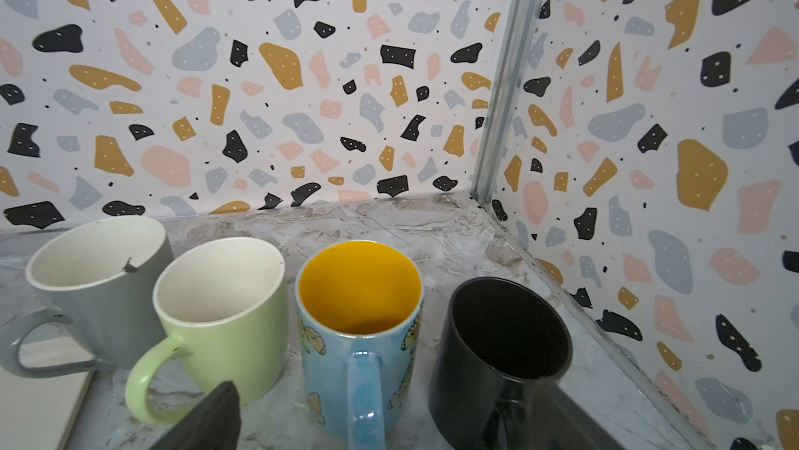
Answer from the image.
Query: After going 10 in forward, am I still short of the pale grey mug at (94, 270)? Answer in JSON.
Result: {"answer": false}
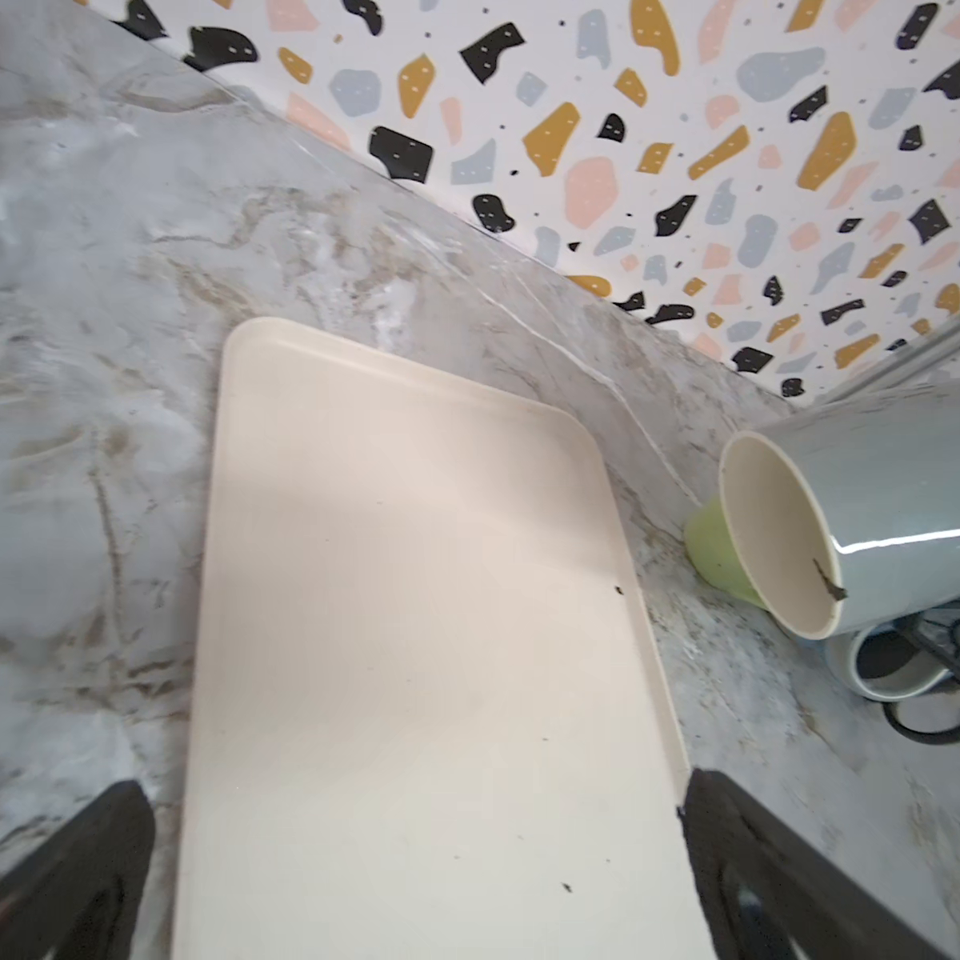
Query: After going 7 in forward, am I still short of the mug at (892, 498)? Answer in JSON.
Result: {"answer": false}
